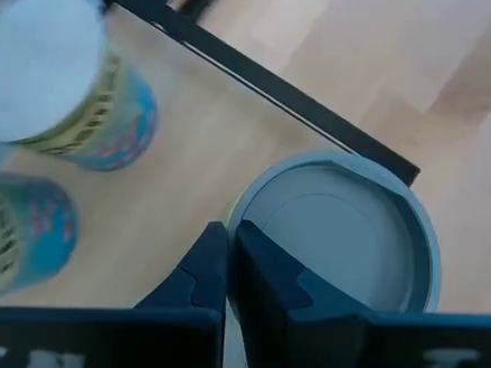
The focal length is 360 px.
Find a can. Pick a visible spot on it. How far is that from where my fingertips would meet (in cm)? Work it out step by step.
Where the fingertips would meet: at (226, 237), depth ~ 11.0 cm
Can: at (328, 203), depth ~ 11.3 cm
Ahead = object depth - fingertip depth = 11.3 - 11.0 = 0.3 cm
Right of the fingertips ~ 3.2 cm
Down from the fingertips ~ -1.0 cm
Total distance = sqrt(ahead**2 + right**2 + down**2) = sqrt(0.3**2 + 3.2**2 + (-1.0)**2) = 3.4 cm
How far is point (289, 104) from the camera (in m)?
0.186
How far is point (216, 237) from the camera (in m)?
0.092
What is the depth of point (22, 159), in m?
0.231
